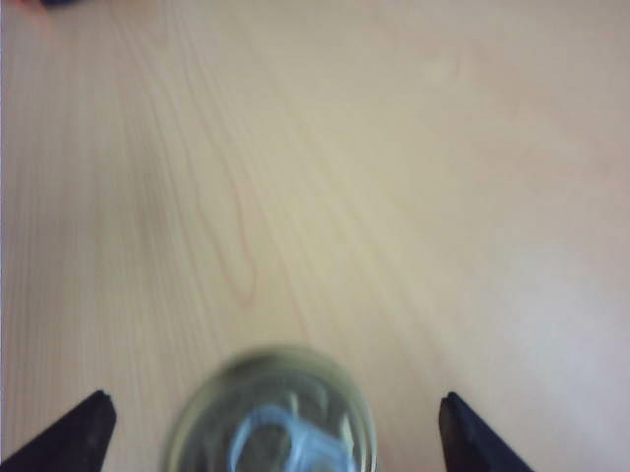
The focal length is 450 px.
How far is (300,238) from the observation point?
0.859 feet

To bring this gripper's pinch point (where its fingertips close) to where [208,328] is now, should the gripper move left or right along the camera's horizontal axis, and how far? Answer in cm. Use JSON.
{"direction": "left", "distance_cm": 4.9}

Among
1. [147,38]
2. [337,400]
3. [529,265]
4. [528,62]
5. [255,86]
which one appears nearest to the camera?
[337,400]

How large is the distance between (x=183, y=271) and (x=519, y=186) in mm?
200

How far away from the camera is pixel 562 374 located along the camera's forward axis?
18.8cm

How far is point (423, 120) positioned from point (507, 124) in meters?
0.05

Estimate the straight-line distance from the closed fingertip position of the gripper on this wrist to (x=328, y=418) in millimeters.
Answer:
102

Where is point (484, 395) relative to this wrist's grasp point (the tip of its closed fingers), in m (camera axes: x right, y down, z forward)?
(0.077, 0.030, 0.092)

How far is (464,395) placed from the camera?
18.9 centimetres

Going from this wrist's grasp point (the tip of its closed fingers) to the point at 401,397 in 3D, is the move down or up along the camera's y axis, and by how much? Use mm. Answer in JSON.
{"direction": "down", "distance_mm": 33}

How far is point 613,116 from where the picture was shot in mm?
282

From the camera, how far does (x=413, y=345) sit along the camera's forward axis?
207 millimetres

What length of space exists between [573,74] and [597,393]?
0.768 ft

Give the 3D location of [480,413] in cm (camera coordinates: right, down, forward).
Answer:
(6.5, 7.3, 18.3)

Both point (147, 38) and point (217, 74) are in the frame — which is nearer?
point (217, 74)

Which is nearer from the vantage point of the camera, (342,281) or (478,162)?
(342,281)

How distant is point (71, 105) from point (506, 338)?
422 mm

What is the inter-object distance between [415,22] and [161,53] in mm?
256

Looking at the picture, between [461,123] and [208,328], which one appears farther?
[461,123]

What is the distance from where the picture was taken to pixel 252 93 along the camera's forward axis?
380 mm

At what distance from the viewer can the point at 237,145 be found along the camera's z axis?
0.33 m

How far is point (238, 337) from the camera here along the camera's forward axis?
225 millimetres

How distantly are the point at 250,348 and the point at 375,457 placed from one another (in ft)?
0.25

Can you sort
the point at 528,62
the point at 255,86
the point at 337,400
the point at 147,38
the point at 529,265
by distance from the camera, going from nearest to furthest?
the point at 337,400 < the point at 529,265 < the point at 528,62 < the point at 255,86 < the point at 147,38

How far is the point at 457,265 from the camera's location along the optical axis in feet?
0.76

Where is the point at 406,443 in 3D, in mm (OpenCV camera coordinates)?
(34, 84, 180)

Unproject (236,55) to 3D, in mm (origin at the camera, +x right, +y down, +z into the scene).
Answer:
(-81, -173, 433)
